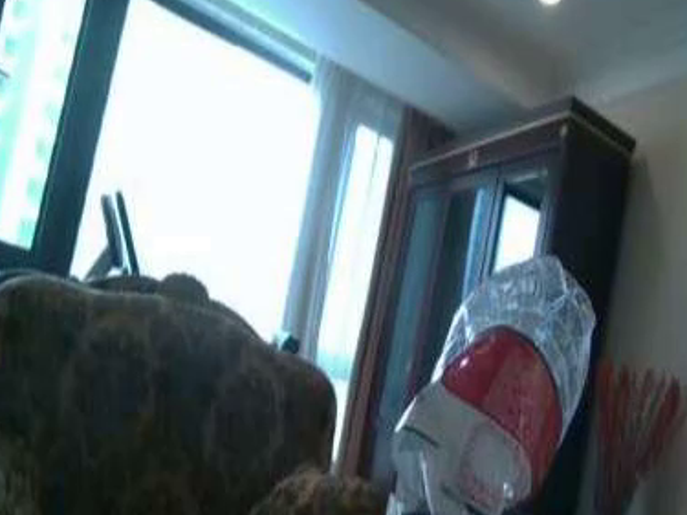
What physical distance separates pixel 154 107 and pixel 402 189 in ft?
5.374

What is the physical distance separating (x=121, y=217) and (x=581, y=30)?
92.66 inches

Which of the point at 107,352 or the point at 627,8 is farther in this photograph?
the point at 627,8

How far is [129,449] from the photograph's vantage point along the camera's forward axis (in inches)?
65.57

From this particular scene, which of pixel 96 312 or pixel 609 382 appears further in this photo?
pixel 609 382

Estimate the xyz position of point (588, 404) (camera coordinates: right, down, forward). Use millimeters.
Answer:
(1069, 475, 2453)

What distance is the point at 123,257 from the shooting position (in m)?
2.808

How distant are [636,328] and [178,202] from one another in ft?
9.288

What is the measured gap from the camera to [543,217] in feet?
8.753

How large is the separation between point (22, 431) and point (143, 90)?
8.818 feet

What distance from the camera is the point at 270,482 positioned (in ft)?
5.894

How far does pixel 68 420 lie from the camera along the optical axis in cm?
163.2

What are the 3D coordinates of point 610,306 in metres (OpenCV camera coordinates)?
(1.276, 0.172, 2.703)

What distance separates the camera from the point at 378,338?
13.341 ft

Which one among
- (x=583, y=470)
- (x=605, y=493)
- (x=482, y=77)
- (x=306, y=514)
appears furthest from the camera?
(x=482, y=77)

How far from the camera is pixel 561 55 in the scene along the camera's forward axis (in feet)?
10.930

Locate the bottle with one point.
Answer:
(493,380)

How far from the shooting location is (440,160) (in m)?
3.704
